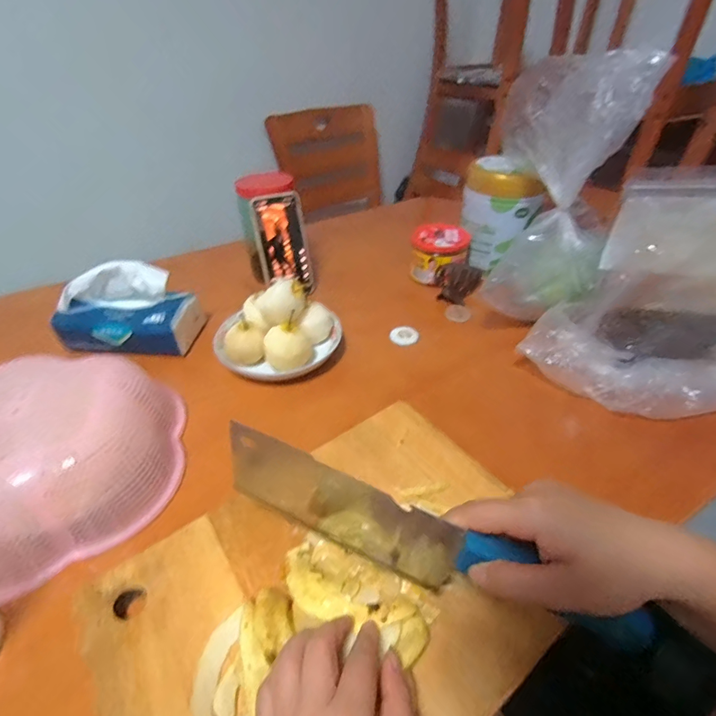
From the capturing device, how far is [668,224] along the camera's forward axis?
0.479 metres

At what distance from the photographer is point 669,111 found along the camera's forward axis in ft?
3.279

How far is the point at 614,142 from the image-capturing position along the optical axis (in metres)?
0.485

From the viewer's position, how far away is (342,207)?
1574 millimetres

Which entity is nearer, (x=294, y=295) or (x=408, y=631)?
(x=408, y=631)

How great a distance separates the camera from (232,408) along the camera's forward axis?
0.502 m

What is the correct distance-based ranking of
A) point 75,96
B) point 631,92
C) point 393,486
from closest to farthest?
point 393,486
point 631,92
point 75,96

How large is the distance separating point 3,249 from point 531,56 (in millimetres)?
1576

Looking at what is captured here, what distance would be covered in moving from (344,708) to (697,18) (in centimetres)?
151.0

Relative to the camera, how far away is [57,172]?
124.2 cm

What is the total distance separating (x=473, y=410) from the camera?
1.703 ft

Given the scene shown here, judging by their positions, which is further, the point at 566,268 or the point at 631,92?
the point at 566,268

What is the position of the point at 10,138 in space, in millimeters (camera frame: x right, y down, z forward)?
(-950, -600, 1137)

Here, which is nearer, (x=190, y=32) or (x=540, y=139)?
(x=540, y=139)

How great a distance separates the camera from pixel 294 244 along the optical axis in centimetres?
68.8

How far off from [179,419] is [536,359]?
438 mm

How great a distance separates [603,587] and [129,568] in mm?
345

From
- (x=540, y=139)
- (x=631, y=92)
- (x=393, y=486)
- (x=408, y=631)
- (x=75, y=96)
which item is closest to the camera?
(x=408, y=631)

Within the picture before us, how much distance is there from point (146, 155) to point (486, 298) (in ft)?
4.272

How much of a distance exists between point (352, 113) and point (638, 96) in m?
1.145

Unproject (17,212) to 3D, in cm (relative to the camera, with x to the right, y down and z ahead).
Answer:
(-97.6, -41.8, 119.2)

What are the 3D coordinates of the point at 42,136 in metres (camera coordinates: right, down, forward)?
(-0.895, -0.628, 1.181)

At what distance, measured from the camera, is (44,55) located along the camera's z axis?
43.28 inches
